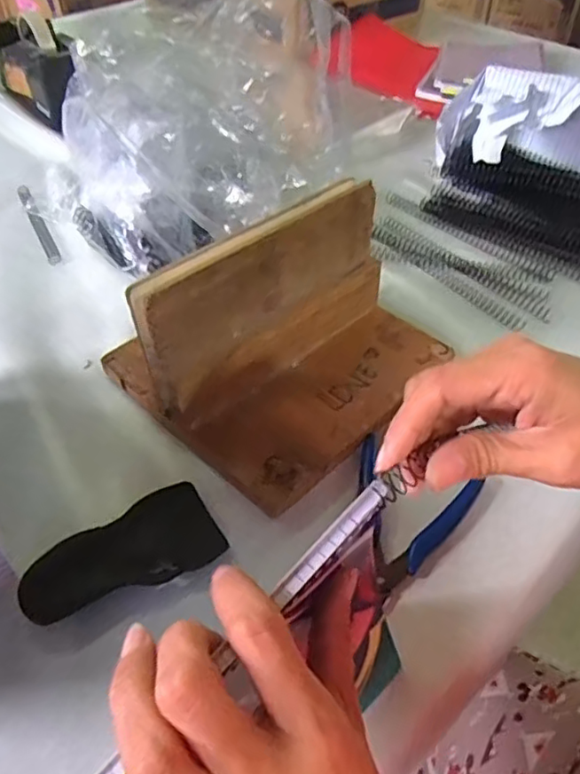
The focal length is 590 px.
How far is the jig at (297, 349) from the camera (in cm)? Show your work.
Edge pixels: (102, 365), (372, 232)
Actual size across the view ≈ 22.3 cm
Size in pixels = √((372 - 102)² + (365 - 232)²) = 301 px
Distance from the camera = focal length · actual size / size in pixels = 590 · 22.3 / 301 = 43.7 cm
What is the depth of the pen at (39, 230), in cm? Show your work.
Edge pixels: (20, 186), (57, 263)
Actual size across the view ≈ 9.4 cm
Size in pixels = √((57 - 20)² + (263 - 186)²) = 85 px
Distance from the camera = focal length · actual size / size in pixels = 590 · 9.4 / 85 = 65.2 cm
